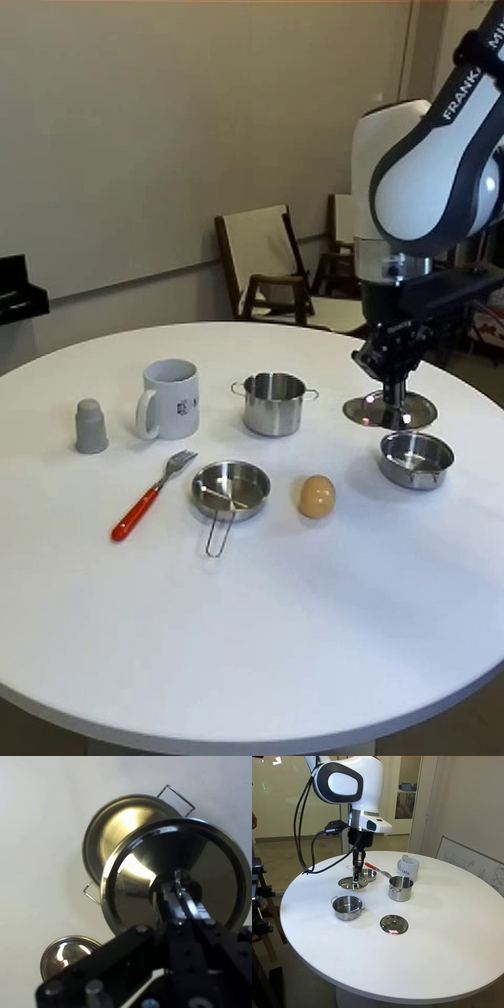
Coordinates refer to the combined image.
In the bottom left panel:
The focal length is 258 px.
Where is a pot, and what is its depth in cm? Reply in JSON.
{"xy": [115, 826], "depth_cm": 22.5}
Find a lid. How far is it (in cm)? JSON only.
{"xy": [218, 879], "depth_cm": 18.2}
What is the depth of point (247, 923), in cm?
27.2
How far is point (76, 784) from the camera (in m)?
0.26
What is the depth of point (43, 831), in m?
0.27
